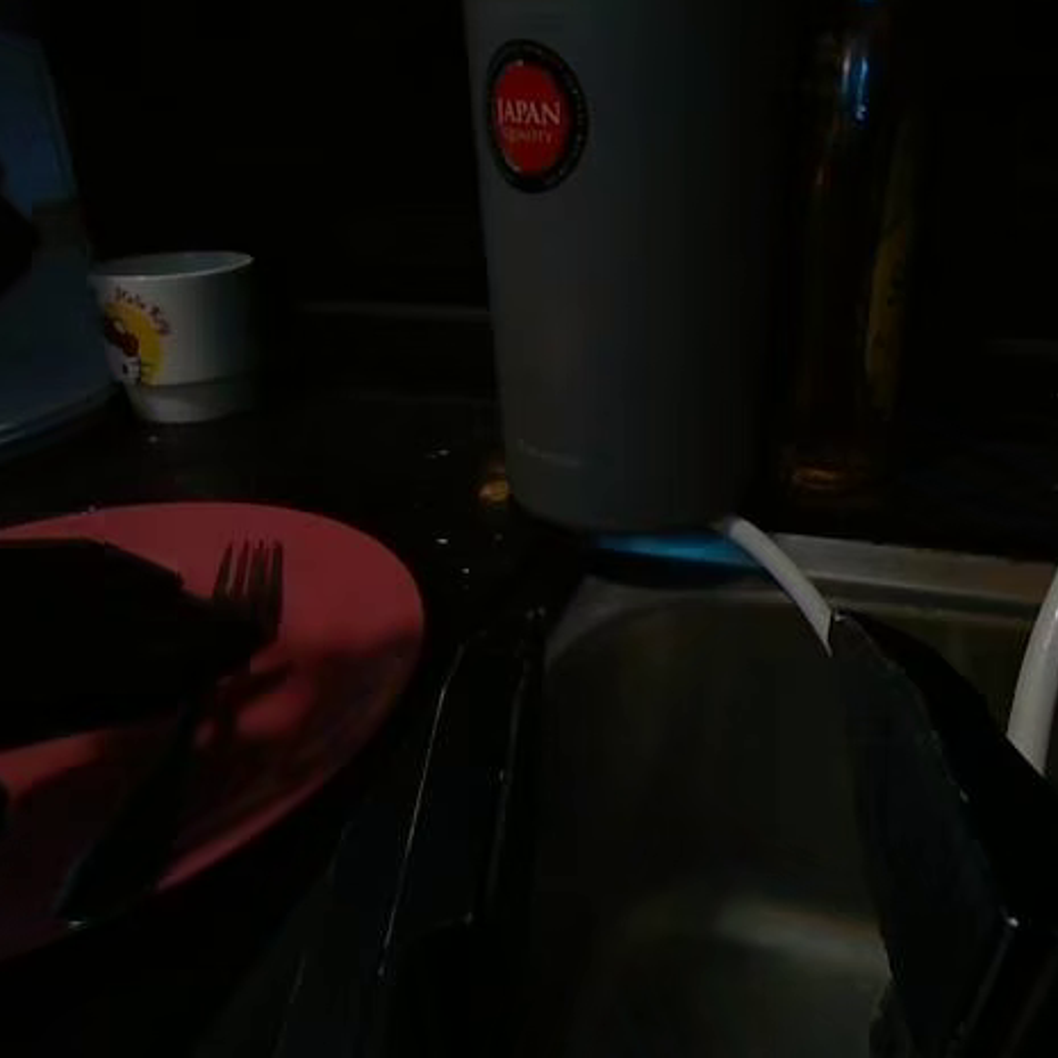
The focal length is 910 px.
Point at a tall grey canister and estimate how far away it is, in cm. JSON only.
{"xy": [615, 237], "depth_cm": 31.9}
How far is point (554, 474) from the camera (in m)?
0.369
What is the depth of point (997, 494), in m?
0.404
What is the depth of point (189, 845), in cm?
19.8
